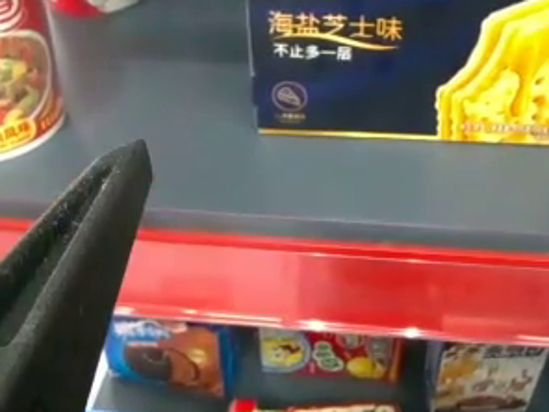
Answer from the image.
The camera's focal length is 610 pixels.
Tell me the distance from the camera to pixel (x=186, y=151).
=> Roughly 278 millimetres.
Tell me the distance from the camera to pixel (x=38, y=379).
=> Roughly 82 millimetres.
Tell me the distance from the camera to the dark blue cardboard cracker box near (x=440, y=23).
=> Roughly 241 millimetres.
Tell me the distance from the camera to pixel (x=481, y=64).
=> Roughly 250 millimetres.
Tell me the distance from the camera to pixel (x=219, y=114).
=> Roughly 299 millimetres.
Tell me the distance from the camera to pixel (x=329, y=258).
=> Roughly 239 millimetres.
So which is further, pixel (x=423, y=260) or pixel (x=260, y=164)?
=> Pixel (x=260, y=164).
Measure the dark blue cardboard cracker box near (x=440, y=23) to pixel (x=186, y=151), straight line.
=> Roughly 124 millimetres.
